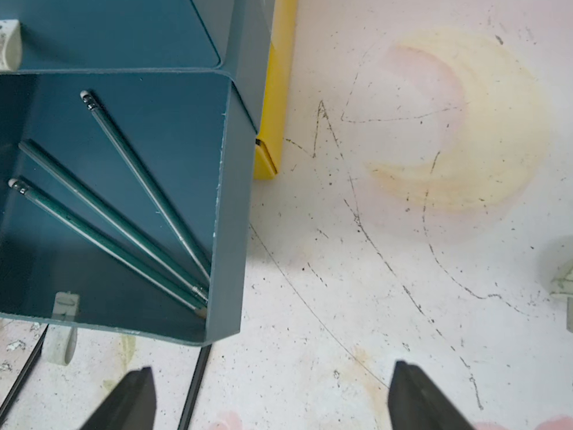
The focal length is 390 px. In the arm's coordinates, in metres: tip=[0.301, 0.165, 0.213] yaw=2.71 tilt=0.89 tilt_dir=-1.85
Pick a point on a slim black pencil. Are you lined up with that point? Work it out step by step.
Slim black pencil: pixel (182, 426)
Spot straight below the gripper: (321, 365)
Gap right in the image ≈ -0.099 m
Gap up in the image ≈ -0.038 m
Image right, in the arm's axes = (cos(yaw), sin(yaw)) = (cos(2.71), sin(2.71)) = (-0.908, 0.418)
Image up, in the arm's axes = (-sin(yaw), cos(yaw)) = (-0.418, -0.908)
Move = gap right × image right + gap up × image up = -0.099 × (-0.908, 0.418) + (-0.038) × (-0.418, -0.908) = (0.106, -0.007) m
New position = tip + move = (0.301, 0.165) + (0.106, -0.007) = (0.407, 0.158) m
Length of the move = √(0.106² + (-0.007)²) = 0.106 m
Lined up (within 0.02 m)? 0.106 ≥ 0.02, so no
